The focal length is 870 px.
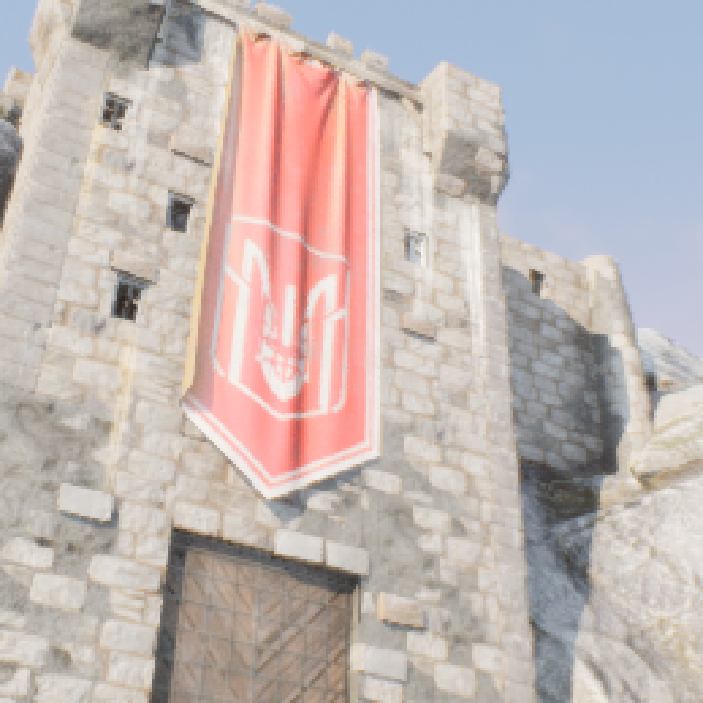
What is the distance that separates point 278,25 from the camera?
16887mm

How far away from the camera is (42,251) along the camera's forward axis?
12.0 metres

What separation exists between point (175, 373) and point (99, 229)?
8.27ft

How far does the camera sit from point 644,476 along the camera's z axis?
2108 centimetres

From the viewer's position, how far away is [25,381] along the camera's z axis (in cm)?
1108

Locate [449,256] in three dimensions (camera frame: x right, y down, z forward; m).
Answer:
(1.66, -1.82, 16.91)

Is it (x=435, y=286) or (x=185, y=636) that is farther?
(x=435, y=286)

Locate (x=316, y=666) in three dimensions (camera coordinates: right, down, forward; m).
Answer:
(-0.58, 4.28, 12.28)

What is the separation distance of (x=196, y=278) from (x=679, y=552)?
10.9m

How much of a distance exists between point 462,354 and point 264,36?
22.7 feet

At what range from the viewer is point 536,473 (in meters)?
20.5

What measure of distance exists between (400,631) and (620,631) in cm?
543

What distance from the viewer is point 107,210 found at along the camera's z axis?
12929 mm

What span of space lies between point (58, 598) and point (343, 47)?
12290mm

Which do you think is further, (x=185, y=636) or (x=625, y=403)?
(x=625, y=403)

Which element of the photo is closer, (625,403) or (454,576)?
(454,576)

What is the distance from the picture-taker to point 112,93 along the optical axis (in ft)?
45.6

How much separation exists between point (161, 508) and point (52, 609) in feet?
6.55

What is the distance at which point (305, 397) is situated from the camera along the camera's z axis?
13.6 m

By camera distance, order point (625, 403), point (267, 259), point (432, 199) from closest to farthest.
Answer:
point (267, 259), point (432, 199), point (625, 403)

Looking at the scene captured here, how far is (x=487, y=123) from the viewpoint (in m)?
18.4

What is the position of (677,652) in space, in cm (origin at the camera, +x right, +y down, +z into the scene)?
(532, 511, 1678)

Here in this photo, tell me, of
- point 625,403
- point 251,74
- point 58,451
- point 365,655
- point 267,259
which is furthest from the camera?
point 625,403
